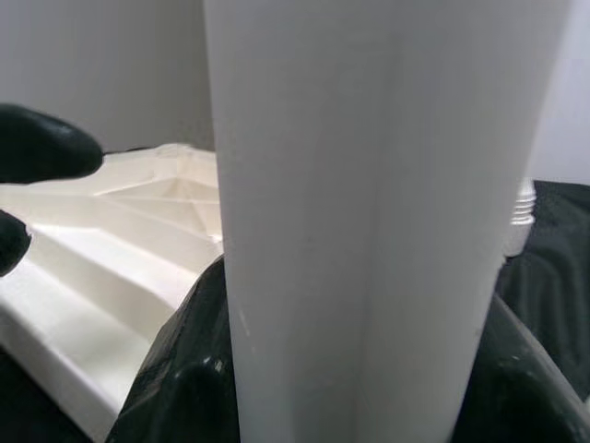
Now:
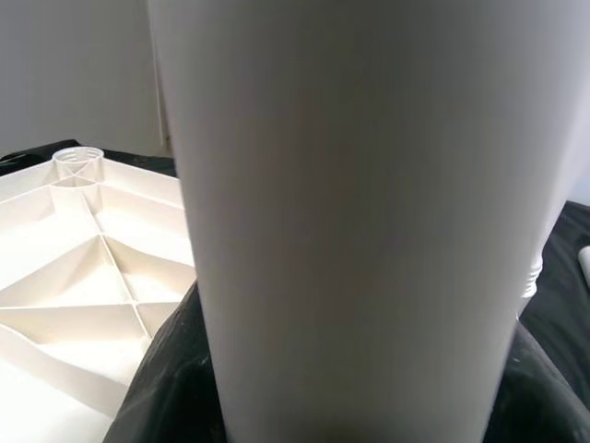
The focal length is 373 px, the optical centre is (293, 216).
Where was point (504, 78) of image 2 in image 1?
out of view
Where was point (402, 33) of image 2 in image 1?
out of view
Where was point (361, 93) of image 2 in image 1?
out of view
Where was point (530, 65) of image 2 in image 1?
out of view
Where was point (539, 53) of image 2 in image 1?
out of view
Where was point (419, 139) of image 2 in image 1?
out of view
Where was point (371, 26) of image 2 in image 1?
out of view
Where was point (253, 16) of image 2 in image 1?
out of view
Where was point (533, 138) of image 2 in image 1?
out of view
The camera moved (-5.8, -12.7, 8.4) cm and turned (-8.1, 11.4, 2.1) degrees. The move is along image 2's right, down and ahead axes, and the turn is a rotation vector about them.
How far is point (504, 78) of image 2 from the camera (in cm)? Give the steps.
In image 1: out of view, so can't triangulate
Depth ~ 4.4 cm
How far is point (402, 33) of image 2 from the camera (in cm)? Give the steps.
In image 1: out of view, so can't triangulate
Depth ~ 4.2 cm
